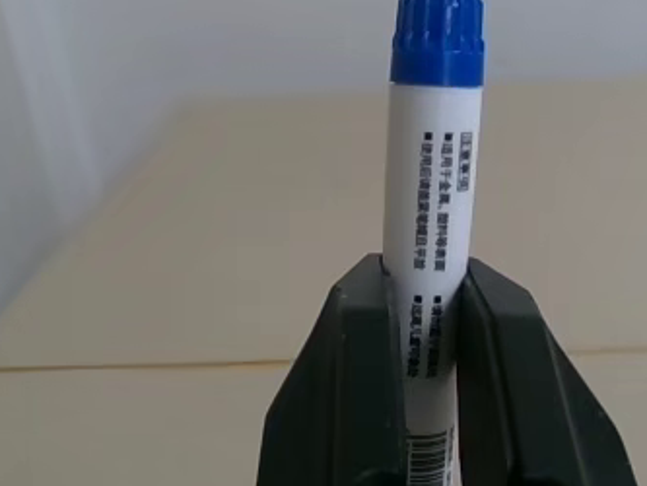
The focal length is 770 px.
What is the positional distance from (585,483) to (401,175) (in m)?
0.054

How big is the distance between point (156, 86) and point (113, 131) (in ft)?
0.267

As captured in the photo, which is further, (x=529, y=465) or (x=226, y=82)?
(x=226, y=82)

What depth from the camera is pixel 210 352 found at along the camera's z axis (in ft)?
1.639

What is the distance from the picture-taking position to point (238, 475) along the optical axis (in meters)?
0.402

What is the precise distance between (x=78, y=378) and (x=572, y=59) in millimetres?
640

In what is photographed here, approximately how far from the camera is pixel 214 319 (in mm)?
533

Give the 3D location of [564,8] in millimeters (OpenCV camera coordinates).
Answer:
(265, -257, 839)

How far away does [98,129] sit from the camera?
0.959 meters

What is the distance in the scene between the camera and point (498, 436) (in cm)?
9.2

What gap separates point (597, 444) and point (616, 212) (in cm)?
52.8

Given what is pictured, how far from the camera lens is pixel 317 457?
0.089 metres

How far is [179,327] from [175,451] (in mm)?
120

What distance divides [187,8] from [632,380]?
664mm

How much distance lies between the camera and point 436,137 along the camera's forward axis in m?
0.115

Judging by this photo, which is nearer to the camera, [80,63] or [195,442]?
[195,442]

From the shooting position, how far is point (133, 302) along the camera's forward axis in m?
0.561

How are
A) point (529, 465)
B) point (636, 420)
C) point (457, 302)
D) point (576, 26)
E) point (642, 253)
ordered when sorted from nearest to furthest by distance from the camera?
point (529, 465) < point (457, 302) < point (636, 420) < point (642, 253) < point (576, 26)

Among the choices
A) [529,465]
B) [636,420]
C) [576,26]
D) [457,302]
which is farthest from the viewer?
[576,26]

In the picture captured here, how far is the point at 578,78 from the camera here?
2.850 feet

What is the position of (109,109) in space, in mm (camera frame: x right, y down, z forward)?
(-258, -161, 947)

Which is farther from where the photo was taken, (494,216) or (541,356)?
(494,216)

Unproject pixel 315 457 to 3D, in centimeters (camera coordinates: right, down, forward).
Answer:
(-0.1, 2.5, 8.9)
